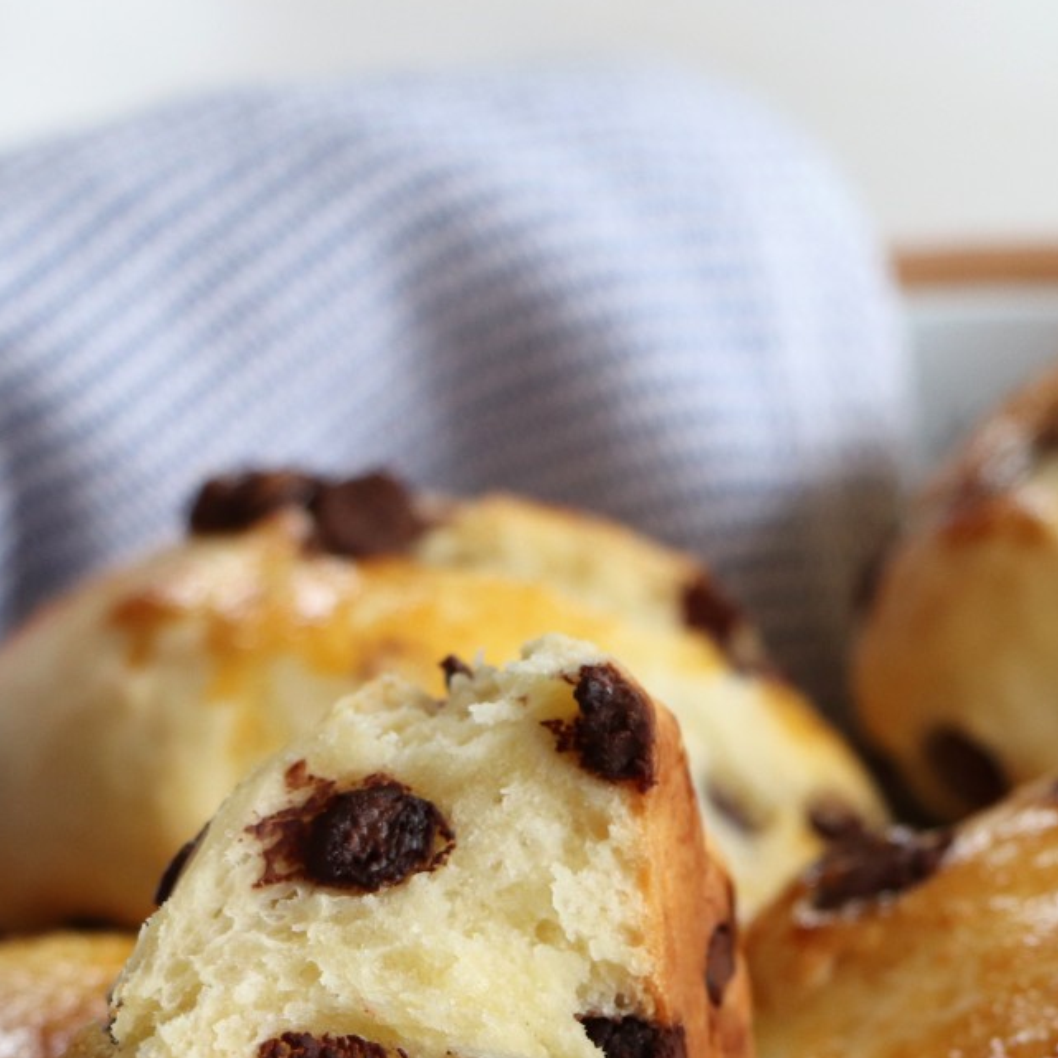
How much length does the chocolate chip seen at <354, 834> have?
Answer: 0.6 inches.
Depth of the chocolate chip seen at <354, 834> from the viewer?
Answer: 12.9 inches.
